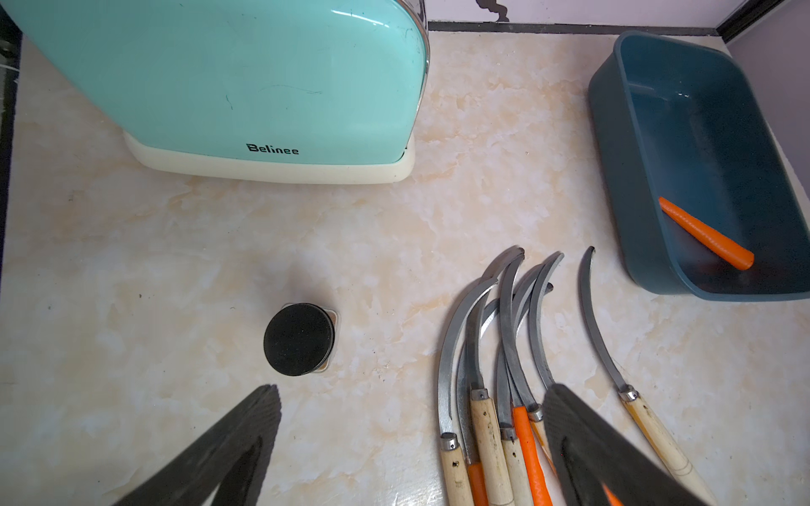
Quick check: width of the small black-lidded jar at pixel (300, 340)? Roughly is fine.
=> Around 43 millimetres.
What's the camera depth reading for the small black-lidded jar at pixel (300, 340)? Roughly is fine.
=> Around 179 millimetres.
